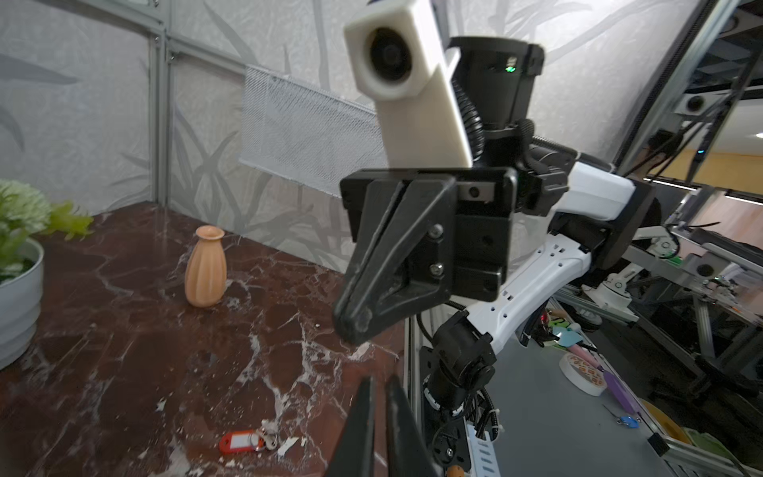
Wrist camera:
How far are the pincers' tips from the orange vase at pixel (205, 269)? Approx. 44.0 cm
